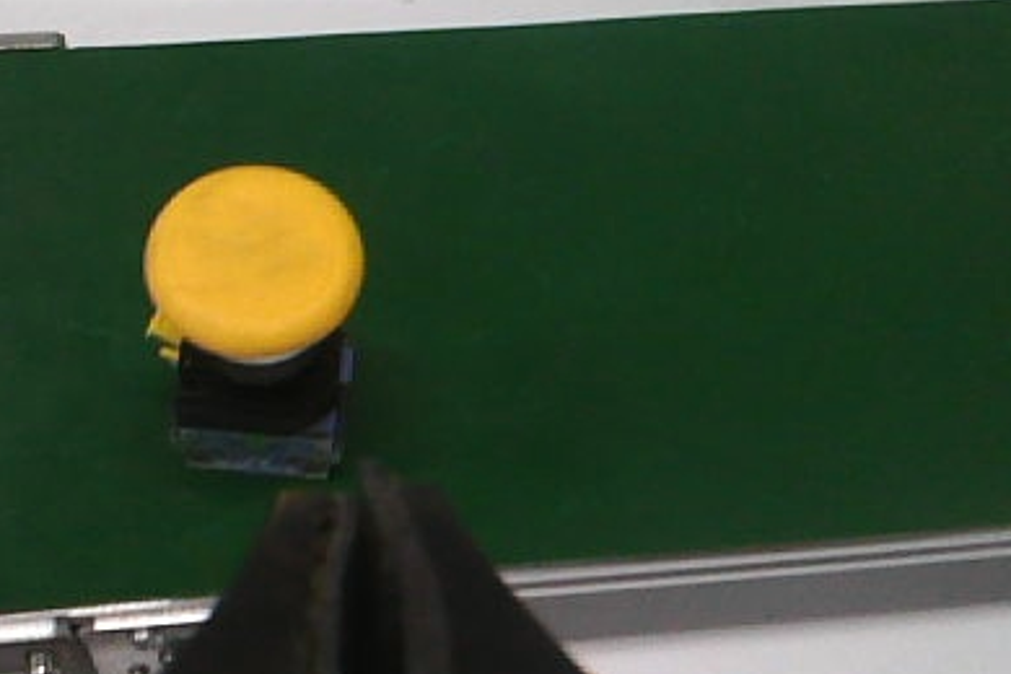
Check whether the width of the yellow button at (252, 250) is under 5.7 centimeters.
Yes
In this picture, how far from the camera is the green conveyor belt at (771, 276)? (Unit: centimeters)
31.1
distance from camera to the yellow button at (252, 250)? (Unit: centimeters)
23.0
